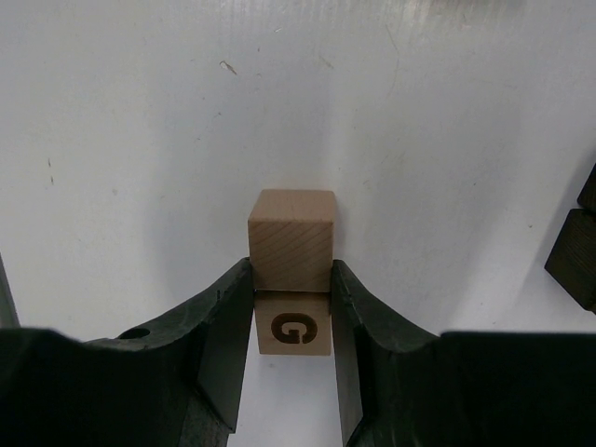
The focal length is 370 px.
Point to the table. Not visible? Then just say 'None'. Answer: column 140, row 112
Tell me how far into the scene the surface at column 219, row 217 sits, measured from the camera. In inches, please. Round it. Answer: 6
